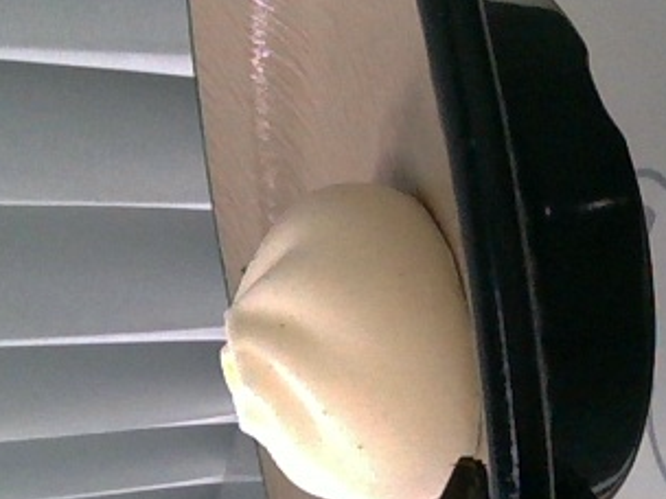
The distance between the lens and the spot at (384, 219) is fifteen centimetres.
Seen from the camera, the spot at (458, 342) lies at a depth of thirteen centimetres.
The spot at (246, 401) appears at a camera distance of fifteen centimetres.
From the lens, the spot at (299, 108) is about twenty-two centimetres away.
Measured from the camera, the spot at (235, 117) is twenty-five centimetres away.
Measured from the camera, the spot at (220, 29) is twenty-four centimetres away.
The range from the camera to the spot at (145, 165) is fifty-four centimetres.
